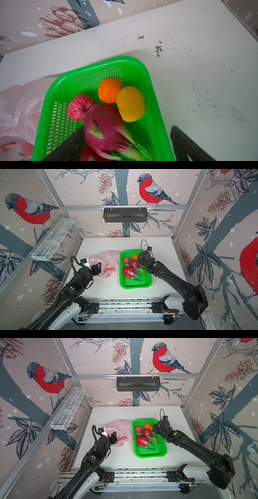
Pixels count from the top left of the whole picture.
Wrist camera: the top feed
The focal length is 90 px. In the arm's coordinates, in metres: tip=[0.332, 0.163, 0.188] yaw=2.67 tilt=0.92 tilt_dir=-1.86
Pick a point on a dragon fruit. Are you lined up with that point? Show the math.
Dragon fruit: at (103, 125)
Where the gripper would land if it went straight down: (142, 126)
Gap right in the picture ≈ -0.075 m
Gap up in the picture ≈ 0.003 m
Picture right, in the arm's axes = (cos(yaw), sin(yaw)) = (cos(2.67), sin(2.67)) = (-0.891, 0.454)
Picture up, in the arm's axes = (-sin(yaw), cos(yaw)) = (-0.454, -0.891)
Move = gap right × picture right + gap up × picture up = -0.075 × (-0.891, 0.454) + 0.003 × (-0.454, -0.891) = (0.065, -0.037) m
Target = tip + move = (0.332, 0.163) + (0.065, -0.037) = (0.397, 0.126) m
Distance to move = √(0.065² + (-0.037)²) = 0.075 m
Lined up (within 0.02 m)? 0.075 ≥ 0.02, so no
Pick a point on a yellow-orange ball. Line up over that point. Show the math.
Yellow-orange ball: at (131, 103)
Where the gripper would land if it went straight down: (142, 126)
Gap right in the picture ≈ -0.015 m
Gap up in the picture ≈ 0.042 m
Picture right, in the arm's axes = (cos(yaw), sin(yaw)) = (cos(2.67), sin(2.67)) = (-0.891, 0.454)
Picture up, in the arm's axes = (-sin(yaw), cos(yaw)) = (-0.454, -0.891)
Move = gap right × picture right + gap up × picture up = -0.015 × (-0.891, 0.454) + 0.042 × (-0.454, -0.891) = (-0.006, -0.044) m
Target = tip + move = (0.332, 0.163) + (-0.006, -0.044) = (0.326, 0.119) m
Distance to move = √((-0.006)² + (-0.044)²) = 0.044 m
Lined up to begin with (within 0.02 m)? 0.044 ≥ 0.02, so no
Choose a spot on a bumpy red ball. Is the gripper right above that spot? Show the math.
Bumpy red ball: at (79, 107)
Where the gripper would land if it went straight down: (142, 126)
Gap right in the picture ≈ -0.157 m
Gap up in the picture ≈ 0.041 m
Picture right, in the arm's axes = (cos(yaw), sin(yaw)) = (cos(2.67), sin(2.67)) = (-0.891, 0.454)
Picture up, in the arm's axes = (-sin(yaw), cos(yaw)) = (-0.454, -0.891)
Move = gap right × picture right + gap up × picture up = -0.157 × (-0.891, 0.454) + 0.041 × (-0.454, -0.891) = (0.121, -0.108) m
Target = tip + move = (0.332, 0.163) + (0.121, -0.108) = (0.453, 0.055) m
Distance to move = √(0.121² + (-0.108)²) = 0.162 m
Lined up (within 0.02 m)? 0.162 ≥ 0.02, so no
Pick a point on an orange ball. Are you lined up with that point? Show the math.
Orange ball: at (109, 90)
Where the gripper would land if it went straight down: (142, 126)
Gap right in the picture ≈ -0.074 m
Gap up in the picture ≈ 0.078 m
Picture right, in the arm's axes = (cos(yaw), sin(yaw)) = (cos(2.67), sin(2.67)) = (-0.891, 0.454)
Picture up, in the arm's axes = (-sin(yaw), cos(yaw)) = (-0.454, -0.891)
Move = gap right × picture right + gap up × picture up = -0.074 × (-0.891, 0.454) + 0.078 × (-0.454, -0.891) = (0.031, -0.103) m
Target = tip + move = (0.332, 0.163) + (0.031, -0.103) = (0.363, 0.060) m
Distance to move = √(0.031² + (-0.103)²) = 0.108 m
Lined up (within 0.02 m)? 0.108 ≥ 0.02, so no
